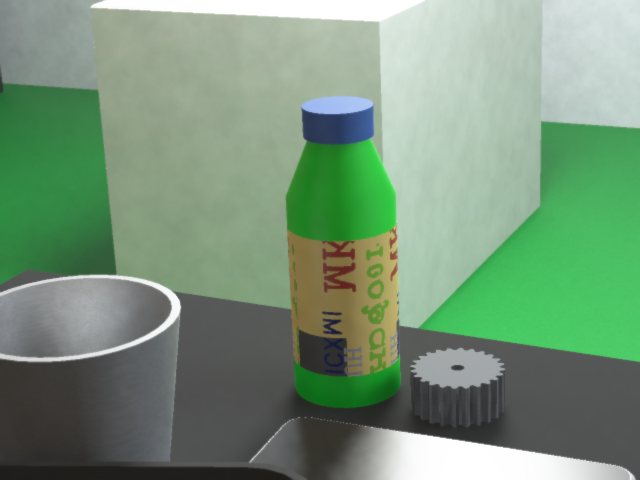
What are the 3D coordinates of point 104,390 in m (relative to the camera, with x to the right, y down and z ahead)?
(-0.072, 0.051, 0.450)

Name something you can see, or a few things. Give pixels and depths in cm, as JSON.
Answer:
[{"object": "gear", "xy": [457, 387], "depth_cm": 55.5}]

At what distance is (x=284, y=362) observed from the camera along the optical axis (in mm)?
627

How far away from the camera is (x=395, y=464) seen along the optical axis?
0.52 m

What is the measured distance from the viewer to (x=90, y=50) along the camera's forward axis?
3.91 metres

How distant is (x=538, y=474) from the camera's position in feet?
1.65

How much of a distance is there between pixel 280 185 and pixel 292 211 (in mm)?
1513

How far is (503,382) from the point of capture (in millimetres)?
570

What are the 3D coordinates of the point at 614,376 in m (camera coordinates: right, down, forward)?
(0.132, 0.061, 0.599)

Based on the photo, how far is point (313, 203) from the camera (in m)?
0.55

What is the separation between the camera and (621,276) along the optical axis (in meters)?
2.38

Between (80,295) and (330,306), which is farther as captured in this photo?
(330,306)

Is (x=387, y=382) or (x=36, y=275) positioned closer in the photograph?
(x=387, y=382)

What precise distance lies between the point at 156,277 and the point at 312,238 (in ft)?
5.59

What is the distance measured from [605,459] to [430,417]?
7.5 cm

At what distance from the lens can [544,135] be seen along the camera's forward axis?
327.4 centimetres

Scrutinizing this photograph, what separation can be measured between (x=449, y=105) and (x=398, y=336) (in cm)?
165.1

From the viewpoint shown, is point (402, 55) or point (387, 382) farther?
point (402, 55)
